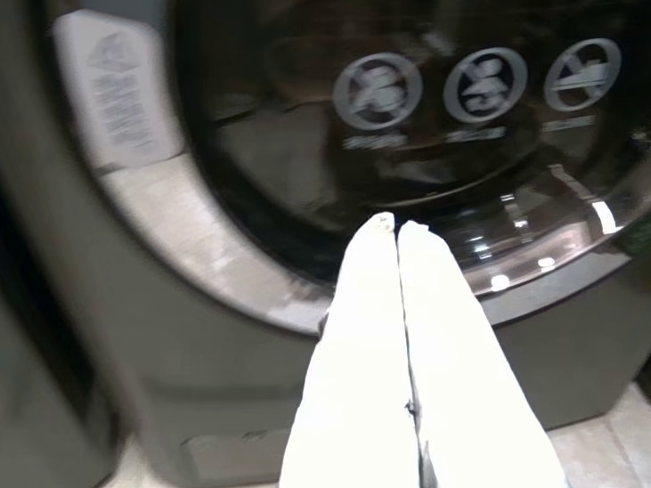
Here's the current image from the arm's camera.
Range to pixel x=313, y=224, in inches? About 18.4 inches.
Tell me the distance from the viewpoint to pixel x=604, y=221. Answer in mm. About 515 millimetres.
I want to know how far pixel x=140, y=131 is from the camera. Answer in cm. About 37.9 centimetres.
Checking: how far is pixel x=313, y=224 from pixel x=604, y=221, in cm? About 26.2 centimetres.
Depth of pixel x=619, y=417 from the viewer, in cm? About 82.7 centimetres.
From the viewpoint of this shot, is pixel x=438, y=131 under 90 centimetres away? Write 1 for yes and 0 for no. 1
